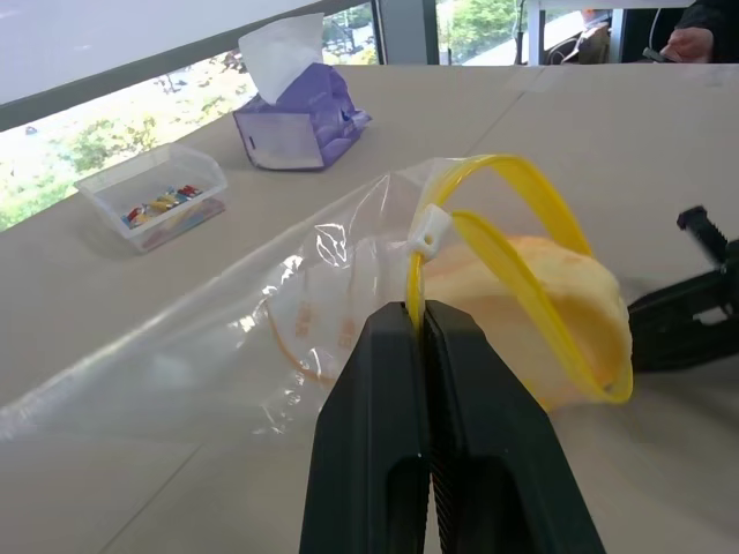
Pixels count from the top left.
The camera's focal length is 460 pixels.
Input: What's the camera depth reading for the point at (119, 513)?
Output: 20.2cm
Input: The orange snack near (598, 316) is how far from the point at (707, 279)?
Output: 10.0cm
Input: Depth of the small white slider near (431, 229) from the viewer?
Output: 9.5cm
